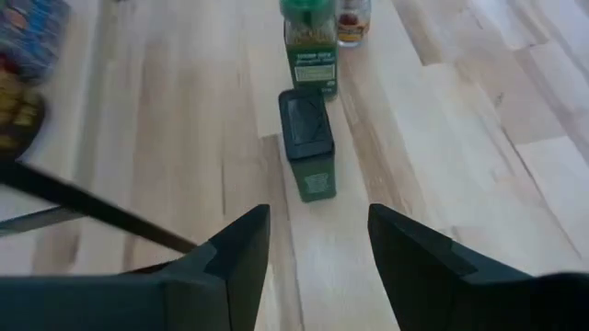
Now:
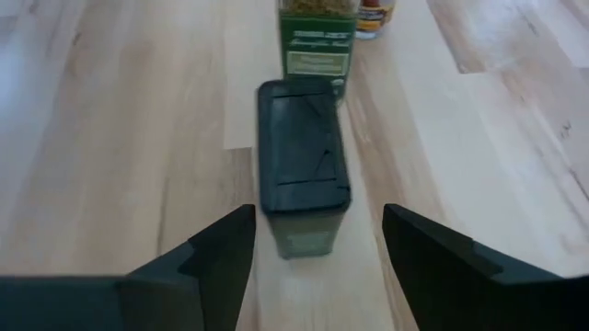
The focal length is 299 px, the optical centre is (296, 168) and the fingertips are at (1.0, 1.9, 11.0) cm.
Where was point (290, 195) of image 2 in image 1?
[301, 148]
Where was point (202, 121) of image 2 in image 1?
[240, 120]
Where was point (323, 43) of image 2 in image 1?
[317, 60]
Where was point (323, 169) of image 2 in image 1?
[319, 135]
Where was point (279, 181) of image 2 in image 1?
[295, 143]
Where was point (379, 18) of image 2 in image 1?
[359, 32]
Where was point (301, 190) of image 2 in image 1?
[307, 146]
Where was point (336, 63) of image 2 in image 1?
[327, 71]
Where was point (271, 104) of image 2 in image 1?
[287, 105]
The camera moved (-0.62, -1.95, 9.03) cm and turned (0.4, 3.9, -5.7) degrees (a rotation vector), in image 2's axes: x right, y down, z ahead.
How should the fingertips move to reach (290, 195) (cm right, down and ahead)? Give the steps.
Same point in image 1: (301, 148)
Lens distortion: small
Corrected for the turn = (301, 148) rotated by (-0.4, -3.9, 5.7) degrees = (283, 150)
Shift in y = 150 − 195 = -45 px
Pixels from centre = 150 − 168 = -18 px
Depth = (focal length × move down − pixels from centre × move ahead) ÷ shift = (299 × (-1.95) − (-18) × 9.03) ÷ (-45) = (-583.05 − (-162.54)) ÷ (-45) = -420.51 ÷ (-45) = 9.3 cm
Right of the camera = (x − centre x) × depth ÷ focal length = (290 − 296) × 9.3 ÷ 299 = -0.2 cm
Down from the camera = (y − centre y) × depth ÷ focal length = (195 − 168) × 9.3 ÷ 299 = 0.8 cm
Offset = (right, down, depth) − fingertips = (-0.2, 0.8, 9.3) − (1.0, 1.9, 11.0) = (-1.2, -1.1, -1.7) cm
Is that point where the fingertips would close? maybe
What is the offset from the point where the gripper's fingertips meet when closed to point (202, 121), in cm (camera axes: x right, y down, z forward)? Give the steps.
Same point in image 1: (240, 120)
Lens distortion: small
Corrected for the turn = (240, 120) rotated by (-0.4, -3.9, 5.7) degrees = (224, 115)
Shift in x = 224 − 202 = 22 px
Pixels from centre = 224 − 296 = -72 px
Depth = (focal length × move right − pixels from centre × move ahead) ÷ shift = (299 × (-0.62) − (-72) × 9.03) ÷ 22 = (-185.38 − (-650.16)) ÷ 22 = 464.78 ÷ 22 = 21.1 cm
Right of the camera = (x − centre x) × depth ÷ focal length = (202 − 296) × 21.1 ÷ 299 = -6.6 cm
Down from the camera = (y − centre y) × depth ÷ focal length = (121 − 168) × 21.1 ÷ 299 = -3.3 cm
Offset = (right, down, depth) − fingertips = (-6.6, -3.3, 21.1) − (1.0, 1.9, 11.0) = (-7.6, -5.2, 10.1) cm
Is that point where the fingertips would close? no
